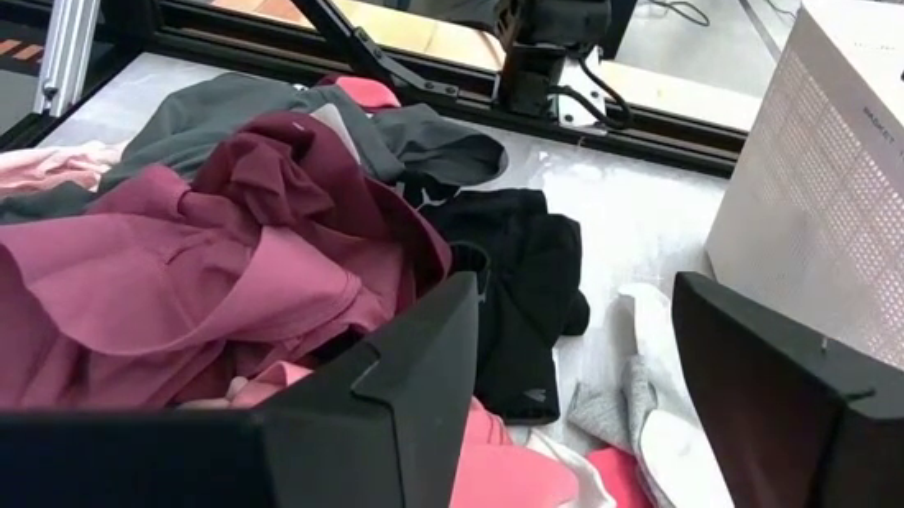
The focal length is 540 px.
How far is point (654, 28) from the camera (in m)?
2.68
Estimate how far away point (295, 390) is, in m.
0.06
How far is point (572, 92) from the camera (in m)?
0.52
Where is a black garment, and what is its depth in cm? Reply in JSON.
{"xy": [525, 278], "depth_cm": 35.1}
